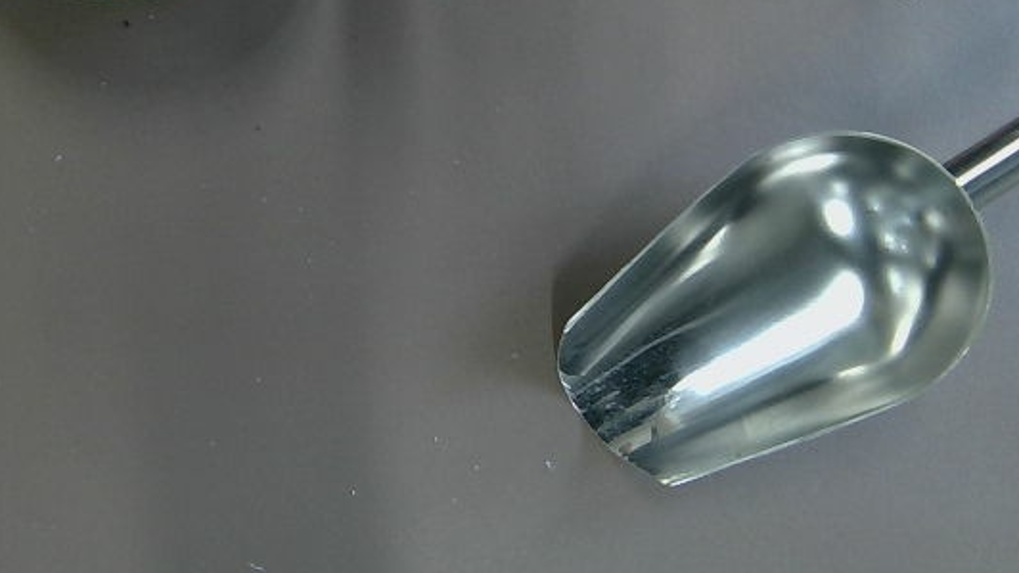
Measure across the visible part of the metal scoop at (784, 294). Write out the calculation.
Real span ≈ 15.2 cm
Edge pixels: (559, 377), (982, 223)
Apparent span = √((982 − 559)² + (377 − 223)²) = 450 px
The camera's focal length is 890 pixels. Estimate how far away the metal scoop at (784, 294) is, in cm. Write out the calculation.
Depth = focal length × real span ÷ apparent span = 890 × 15.2 ÷ 450 = 30.1 cm
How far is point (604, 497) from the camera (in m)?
0.338
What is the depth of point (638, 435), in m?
0.328
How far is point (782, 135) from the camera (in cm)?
33.8
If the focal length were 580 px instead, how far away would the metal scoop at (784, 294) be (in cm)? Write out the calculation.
Depth = focal length × real span ÷ apparent span = 580 × 15.2 ÷ 450 = 19.6 cm
